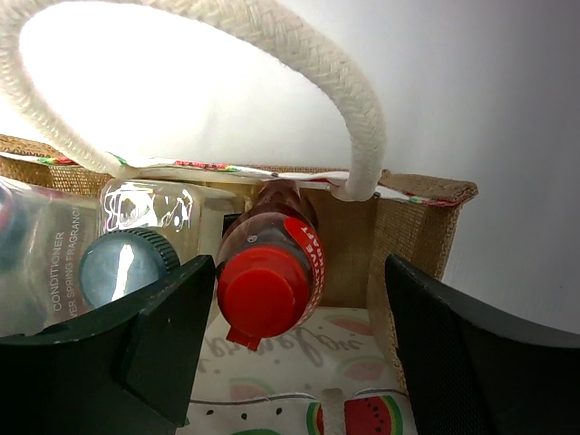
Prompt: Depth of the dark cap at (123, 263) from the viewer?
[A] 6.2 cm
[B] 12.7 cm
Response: B

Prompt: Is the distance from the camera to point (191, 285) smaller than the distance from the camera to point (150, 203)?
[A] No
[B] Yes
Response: B

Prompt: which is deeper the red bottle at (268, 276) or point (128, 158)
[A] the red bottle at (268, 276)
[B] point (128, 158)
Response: B

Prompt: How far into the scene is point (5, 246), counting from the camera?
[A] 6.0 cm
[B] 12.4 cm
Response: B

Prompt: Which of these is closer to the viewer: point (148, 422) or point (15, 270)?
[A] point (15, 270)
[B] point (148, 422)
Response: B

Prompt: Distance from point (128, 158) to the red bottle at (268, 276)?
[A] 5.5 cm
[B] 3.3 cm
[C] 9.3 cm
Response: C

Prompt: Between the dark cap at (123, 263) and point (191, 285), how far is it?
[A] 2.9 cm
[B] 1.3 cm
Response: A

